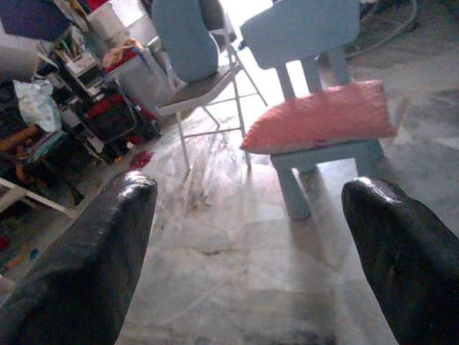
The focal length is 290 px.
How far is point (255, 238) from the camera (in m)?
1.074
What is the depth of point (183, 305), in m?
1.002
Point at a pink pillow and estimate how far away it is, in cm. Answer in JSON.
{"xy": [346, 113], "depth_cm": 79.4}
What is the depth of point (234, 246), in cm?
108.7
